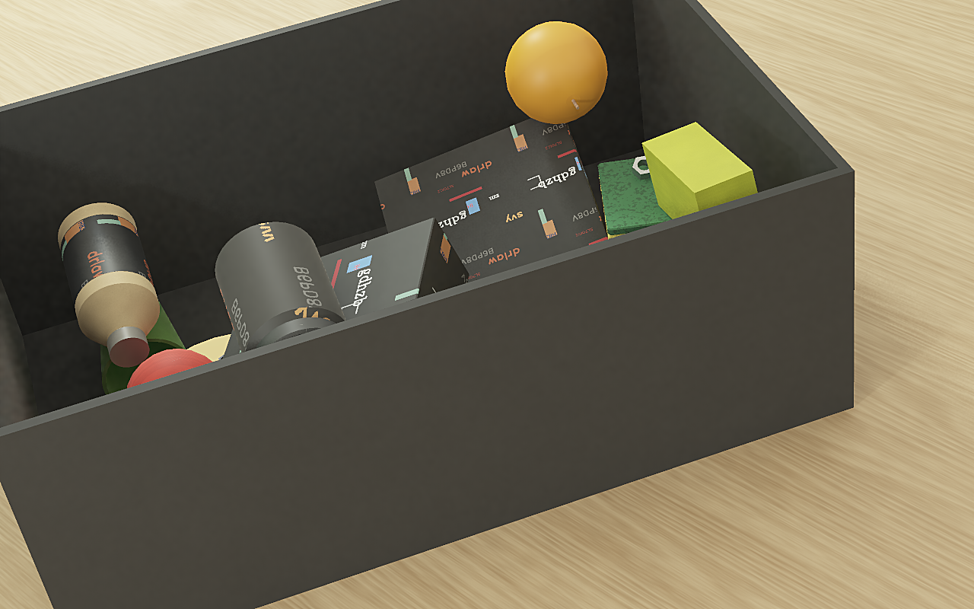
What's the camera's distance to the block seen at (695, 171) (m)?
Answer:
1.27 m
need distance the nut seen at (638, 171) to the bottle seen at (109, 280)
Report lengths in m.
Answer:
0.42 m
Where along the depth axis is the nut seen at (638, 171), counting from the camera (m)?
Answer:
1.39 m
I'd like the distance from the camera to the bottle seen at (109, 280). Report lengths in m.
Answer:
1.36 m
